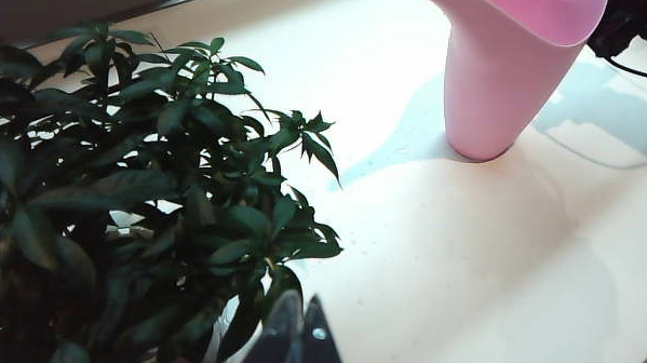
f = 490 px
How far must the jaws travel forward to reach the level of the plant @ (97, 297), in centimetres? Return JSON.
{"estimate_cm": 4.3}

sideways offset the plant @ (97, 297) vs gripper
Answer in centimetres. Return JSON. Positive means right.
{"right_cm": -7.0}

